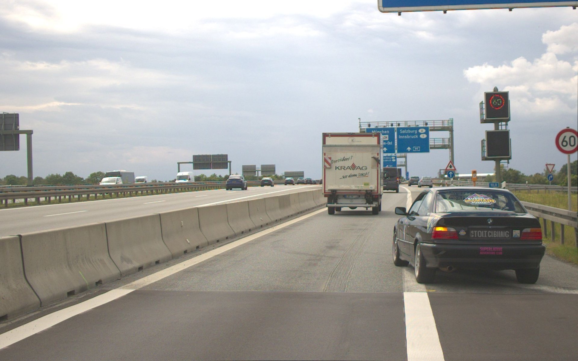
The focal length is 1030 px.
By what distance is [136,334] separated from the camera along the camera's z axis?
998cm

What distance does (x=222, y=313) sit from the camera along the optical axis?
11282mm

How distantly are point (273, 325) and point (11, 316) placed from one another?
266 centimetres

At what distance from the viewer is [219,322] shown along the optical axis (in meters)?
10.7

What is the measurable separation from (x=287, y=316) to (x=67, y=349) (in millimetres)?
2865

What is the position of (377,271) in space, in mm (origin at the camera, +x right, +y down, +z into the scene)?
(1425, 1484, 16301)

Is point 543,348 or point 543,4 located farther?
point 543,4

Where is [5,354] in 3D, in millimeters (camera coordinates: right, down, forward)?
(-2397, 1501, 8776)

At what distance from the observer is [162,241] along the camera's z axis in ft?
58.7

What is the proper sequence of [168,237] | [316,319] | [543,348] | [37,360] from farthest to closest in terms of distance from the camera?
1. [168,237]
2. [316,319]
3. [543,348]
4. [37,360]

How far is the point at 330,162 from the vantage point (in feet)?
126

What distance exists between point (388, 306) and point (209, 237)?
32.3 ft

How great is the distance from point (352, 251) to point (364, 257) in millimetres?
1249

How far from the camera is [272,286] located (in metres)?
14.1

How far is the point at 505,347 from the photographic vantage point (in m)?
9.16

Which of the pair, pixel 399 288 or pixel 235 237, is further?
pixel 235 237

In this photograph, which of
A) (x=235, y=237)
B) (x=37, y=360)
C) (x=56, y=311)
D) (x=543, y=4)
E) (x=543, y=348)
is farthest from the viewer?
(x=235, y=237)

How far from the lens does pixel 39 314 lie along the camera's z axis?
36.8 feet

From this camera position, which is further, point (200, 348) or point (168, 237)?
point (168, 237)

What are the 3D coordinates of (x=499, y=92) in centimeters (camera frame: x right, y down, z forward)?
(1249, -491, 6055)

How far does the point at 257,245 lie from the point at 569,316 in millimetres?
11904

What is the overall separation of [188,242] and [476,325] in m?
10.3

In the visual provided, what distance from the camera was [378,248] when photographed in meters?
21.4
